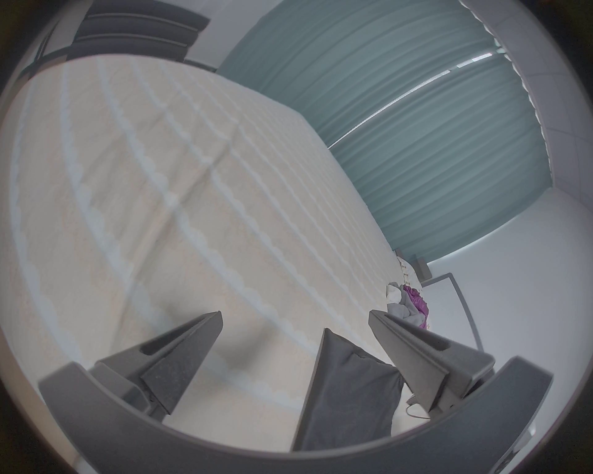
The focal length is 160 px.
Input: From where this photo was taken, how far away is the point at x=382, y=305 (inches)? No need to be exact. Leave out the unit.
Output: 19
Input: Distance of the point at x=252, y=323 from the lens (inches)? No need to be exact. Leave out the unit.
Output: 6
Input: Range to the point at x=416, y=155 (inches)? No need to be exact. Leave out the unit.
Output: 44
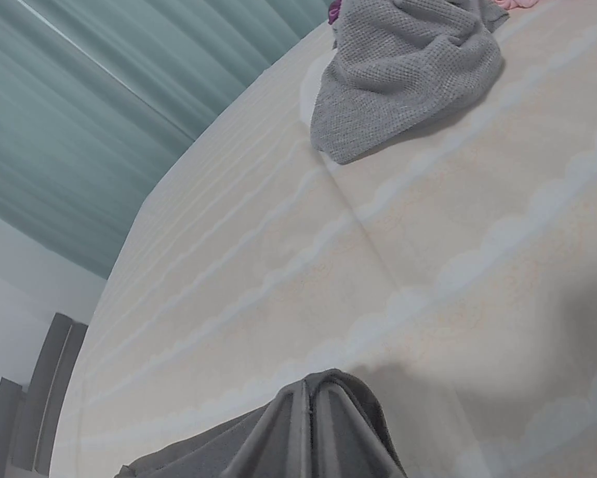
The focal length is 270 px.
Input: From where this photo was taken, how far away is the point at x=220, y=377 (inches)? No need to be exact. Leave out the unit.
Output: 7
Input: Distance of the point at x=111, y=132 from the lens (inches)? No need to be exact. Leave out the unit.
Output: 52
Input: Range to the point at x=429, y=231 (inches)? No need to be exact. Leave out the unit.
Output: 5
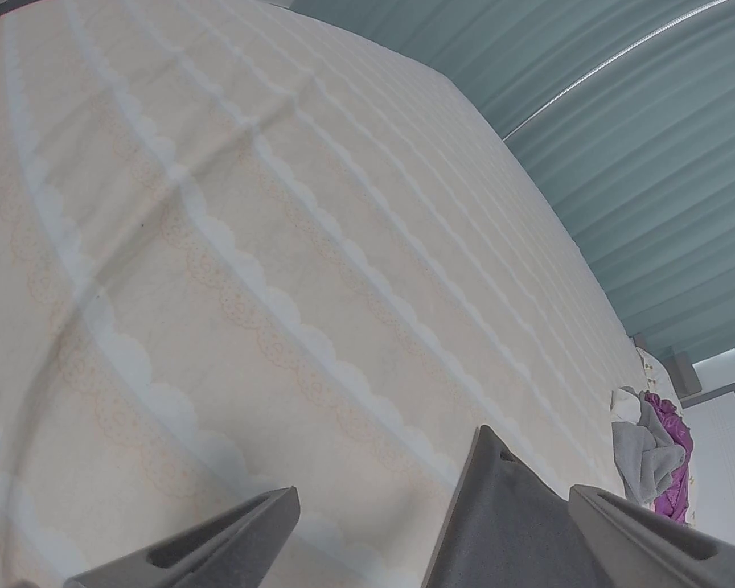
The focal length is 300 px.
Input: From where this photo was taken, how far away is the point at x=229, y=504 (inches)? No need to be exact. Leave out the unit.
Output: 4
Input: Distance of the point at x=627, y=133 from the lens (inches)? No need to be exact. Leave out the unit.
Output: 37
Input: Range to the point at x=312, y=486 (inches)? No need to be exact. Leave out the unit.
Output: 5
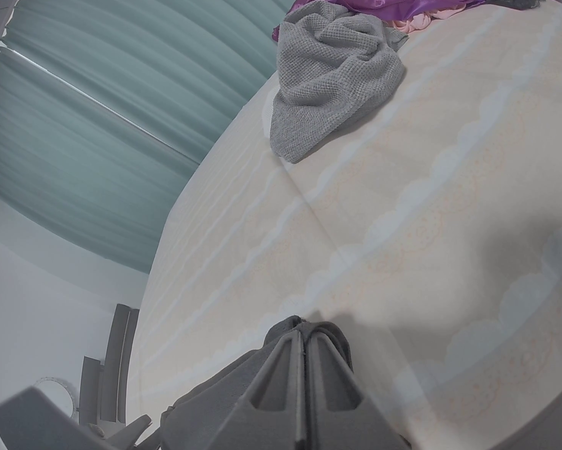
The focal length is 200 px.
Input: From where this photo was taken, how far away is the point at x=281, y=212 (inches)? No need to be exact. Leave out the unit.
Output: 8
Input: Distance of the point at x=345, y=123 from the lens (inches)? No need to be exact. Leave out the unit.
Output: 7
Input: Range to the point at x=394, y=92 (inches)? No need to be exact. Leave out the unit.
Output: 6
